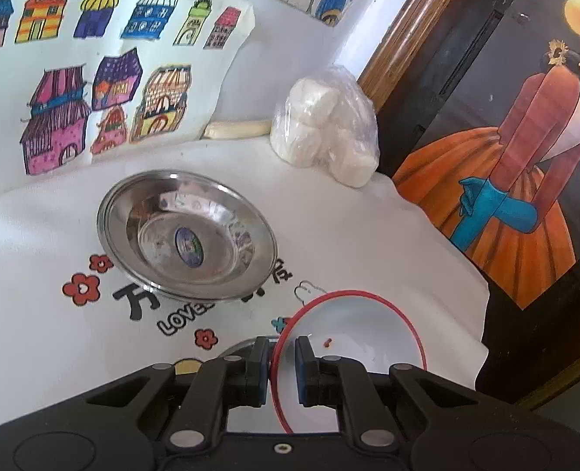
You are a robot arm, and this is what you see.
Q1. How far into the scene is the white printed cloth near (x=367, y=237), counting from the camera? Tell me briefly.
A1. Close to 46.2 centimeters.

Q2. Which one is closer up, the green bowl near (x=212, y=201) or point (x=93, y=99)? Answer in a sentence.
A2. I can't tell, because I don't see any green bowl.

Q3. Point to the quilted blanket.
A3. This image doesn't seem to have a quilted blanket in it.

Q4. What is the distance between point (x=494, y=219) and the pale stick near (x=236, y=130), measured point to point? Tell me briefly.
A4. Looks like 72.1 centimeters.

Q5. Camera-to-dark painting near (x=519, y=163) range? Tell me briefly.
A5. Somewhere near 68.9 centimeters.

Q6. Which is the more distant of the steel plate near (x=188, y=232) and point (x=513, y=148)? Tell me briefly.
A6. Point (x=513, y=148) is further away.

